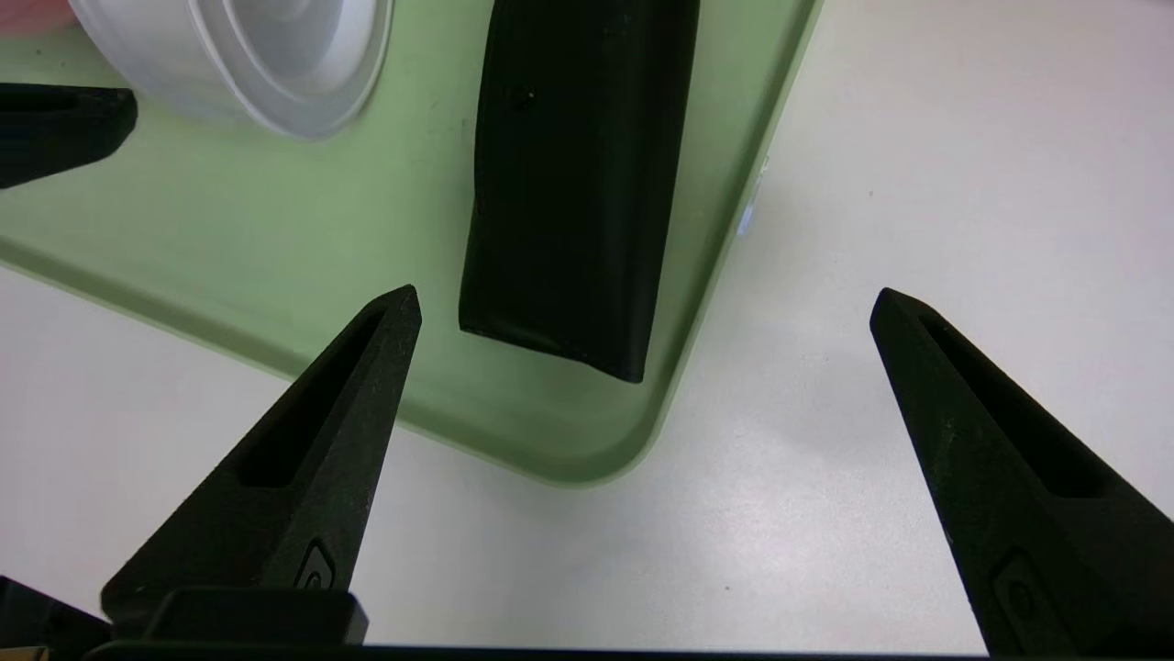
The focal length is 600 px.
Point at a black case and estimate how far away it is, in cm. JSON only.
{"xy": [589, 58], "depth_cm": 18.0}
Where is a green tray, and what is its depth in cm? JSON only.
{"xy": [234, 232], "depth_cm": 24.0}
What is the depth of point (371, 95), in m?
0.229
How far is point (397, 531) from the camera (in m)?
0.244
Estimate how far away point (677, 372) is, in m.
0.221
